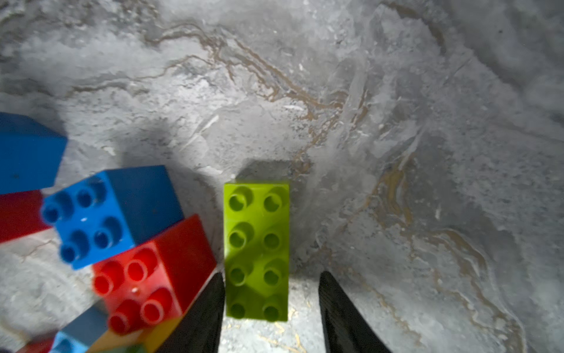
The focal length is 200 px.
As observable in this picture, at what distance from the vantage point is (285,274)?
9.1 centimetres

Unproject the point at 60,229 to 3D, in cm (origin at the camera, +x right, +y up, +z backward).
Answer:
(-8.9, -2.2, -8.2)

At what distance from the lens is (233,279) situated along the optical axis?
0.301 feet

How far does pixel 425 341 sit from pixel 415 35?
152mm

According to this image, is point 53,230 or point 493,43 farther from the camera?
point 53,230

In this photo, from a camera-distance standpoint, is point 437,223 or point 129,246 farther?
point 437,223

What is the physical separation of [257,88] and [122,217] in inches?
3.31

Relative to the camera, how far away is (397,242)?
10.7 cm

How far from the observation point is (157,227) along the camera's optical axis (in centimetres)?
9.5

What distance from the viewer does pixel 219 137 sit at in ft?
0.37

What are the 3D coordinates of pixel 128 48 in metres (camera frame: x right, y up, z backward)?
(-0.083, 0.067, -0.114)

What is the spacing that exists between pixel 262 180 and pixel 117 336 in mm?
94

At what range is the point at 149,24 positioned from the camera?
111 mm

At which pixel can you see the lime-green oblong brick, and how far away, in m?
(256, 244), 0.092 m

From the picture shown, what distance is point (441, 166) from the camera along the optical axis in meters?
0.10

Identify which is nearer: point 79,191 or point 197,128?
point 79,191

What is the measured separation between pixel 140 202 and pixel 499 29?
187 millimetres

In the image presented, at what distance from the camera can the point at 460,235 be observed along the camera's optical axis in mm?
104
